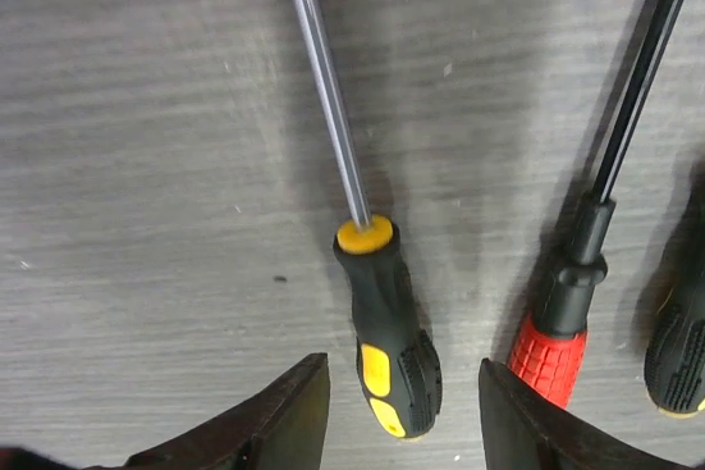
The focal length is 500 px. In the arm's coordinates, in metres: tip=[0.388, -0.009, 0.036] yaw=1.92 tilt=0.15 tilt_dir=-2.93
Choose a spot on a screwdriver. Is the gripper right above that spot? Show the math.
Screwdriver: at (397, 357)
Going straight down, the gripper lands at: (402, 365)
Error right in the picture ≈ -0.002 m
Error up in the picture ≈ 0.004 m
Picture right, in the arm's axes = (cos(yaw), sin(yaw)) = (cos(1.92), sin(1.92)) = (-0.342, 0.940)
Picture up, in the arm's axes = (-sin(yaw), cos(yaw)) = (-0.940, -0.342)
Move = error right × picture right + error up × picture up = -0.002 × (-0.342, 0.940) + 0.004 × (-0.940, -0.342) = (-0.003, -0.003) m
New position = tip + move = (0.388, -0.009) + (-0.003, -0.003) = (0.385, -0.012) m
Distance to move = √((-0.003)² + (-0.003)²) = 0.004 m
Lined up (within 0.02 m)? 0.004 < 0.02, so yes
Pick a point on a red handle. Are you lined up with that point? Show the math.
Red handle: at (546, 363)
Going straight down, the gripper lands at: (402, 365)
Error right in the picture ≈ 0.044 m
Error up in the picture ≈ -0.002 m
Picture right, in the arm's axes = (cos(yaw), sin(yaw)) = (cos(1.92), sin(1.92)) = (-0.342, 0.940)
Picture up, in the arm's axes = (-sin(yaw), cos(yaw)) = (-0.940, -0.342)
Move = error right × picture right + error up × picture up = 0.044 × (-0.342, 0.940) + (-0.002) × (-0.940, -0.342) = (-0.013, 0.042) m
New position = tip + move = (0.388, -0.009) + (-0.013, 0.042) = (0.375, 0.033) m
Distance to move = √((-0.013)² + 0.042²) = 0.044 m
Lined up (within 0.02 m)? 0.044 ≥ 0.02, so no
